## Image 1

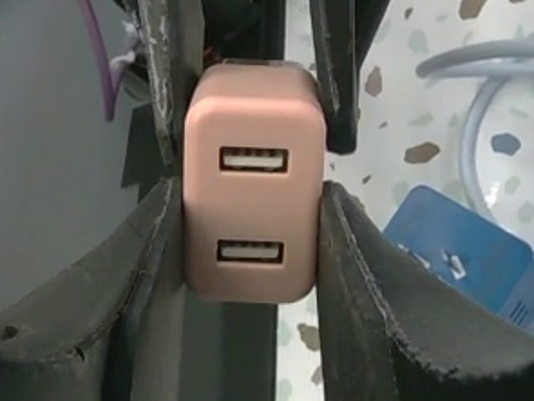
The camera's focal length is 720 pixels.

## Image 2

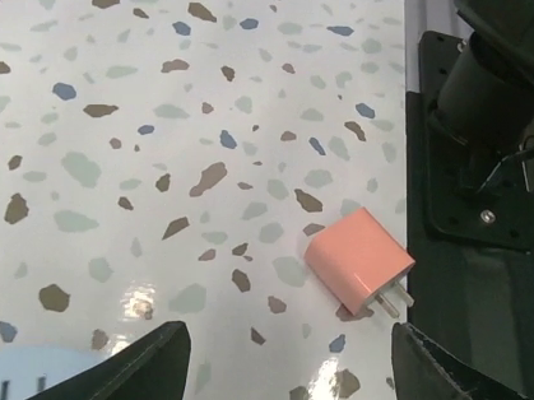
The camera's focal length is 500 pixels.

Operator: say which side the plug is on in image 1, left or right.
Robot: right
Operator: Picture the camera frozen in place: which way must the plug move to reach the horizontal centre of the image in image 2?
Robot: left
